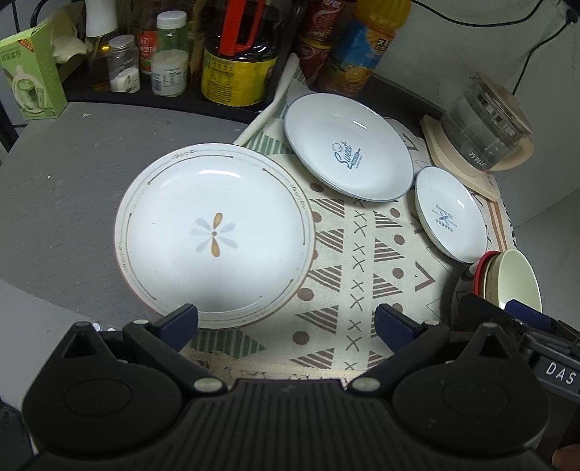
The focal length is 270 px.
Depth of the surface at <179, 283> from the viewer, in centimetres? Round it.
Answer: Its depth is about 24 centimetres.
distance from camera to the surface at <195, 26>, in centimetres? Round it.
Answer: About 25 centimetres from the camera.
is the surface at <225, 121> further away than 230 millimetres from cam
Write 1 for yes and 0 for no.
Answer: 1
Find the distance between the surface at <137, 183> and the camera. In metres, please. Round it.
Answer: 0.24 metres, roughly.
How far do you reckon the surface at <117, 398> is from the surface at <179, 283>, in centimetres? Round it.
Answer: It's about 20 centimetres.
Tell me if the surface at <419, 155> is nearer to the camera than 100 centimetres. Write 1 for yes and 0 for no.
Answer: 1
